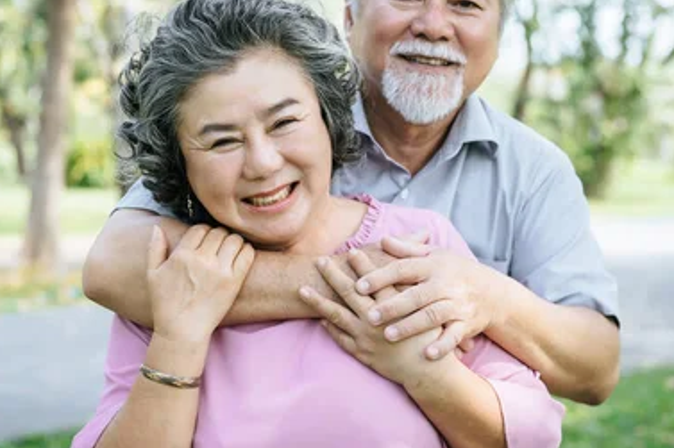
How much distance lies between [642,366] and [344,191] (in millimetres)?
5818

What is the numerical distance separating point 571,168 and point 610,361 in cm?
50

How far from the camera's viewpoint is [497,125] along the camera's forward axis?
2414 mm

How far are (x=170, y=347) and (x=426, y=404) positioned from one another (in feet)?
1.57

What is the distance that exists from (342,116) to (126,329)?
24.7 inches

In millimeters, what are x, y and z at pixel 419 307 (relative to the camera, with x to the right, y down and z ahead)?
(153, 156, 1755)

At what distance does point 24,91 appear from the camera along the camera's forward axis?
112ft

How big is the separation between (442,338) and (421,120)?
2.42 ft

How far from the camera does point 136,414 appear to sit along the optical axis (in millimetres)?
1723

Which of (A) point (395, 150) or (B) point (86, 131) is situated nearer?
(A) point (395, 150)

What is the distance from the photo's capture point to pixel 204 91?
5.72 feet

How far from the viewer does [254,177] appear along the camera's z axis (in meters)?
1.74

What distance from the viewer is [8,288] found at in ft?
32.4

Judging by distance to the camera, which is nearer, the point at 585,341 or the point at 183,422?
the point at 183,422

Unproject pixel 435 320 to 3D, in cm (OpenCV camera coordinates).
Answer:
(18, 18, 175)

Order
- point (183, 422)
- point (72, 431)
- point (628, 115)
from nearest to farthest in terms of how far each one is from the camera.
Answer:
point (183, 422) < point (72, 431) < point (628, 115)

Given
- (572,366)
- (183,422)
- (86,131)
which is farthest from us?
(86,131)

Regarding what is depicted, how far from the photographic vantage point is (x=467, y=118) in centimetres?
238

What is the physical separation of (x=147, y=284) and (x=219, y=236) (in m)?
0.17

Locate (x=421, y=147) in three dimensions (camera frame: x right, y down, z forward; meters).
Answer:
(0.22, -0.20, 2.46)

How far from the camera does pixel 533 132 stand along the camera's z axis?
8.17ft

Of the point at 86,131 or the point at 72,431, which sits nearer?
the point at 72,431

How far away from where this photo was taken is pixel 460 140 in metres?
2.37
